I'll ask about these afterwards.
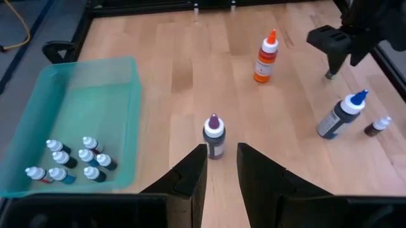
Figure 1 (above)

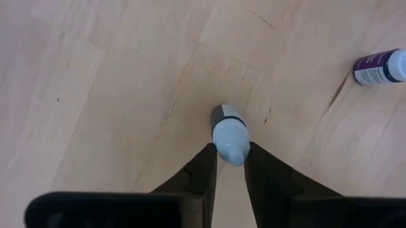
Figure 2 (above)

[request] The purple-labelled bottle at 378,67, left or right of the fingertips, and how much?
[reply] 9 cm to the right
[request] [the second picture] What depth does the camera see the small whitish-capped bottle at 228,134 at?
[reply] 9 cm
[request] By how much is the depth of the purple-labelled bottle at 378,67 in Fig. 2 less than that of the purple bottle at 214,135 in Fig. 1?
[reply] 17 cm
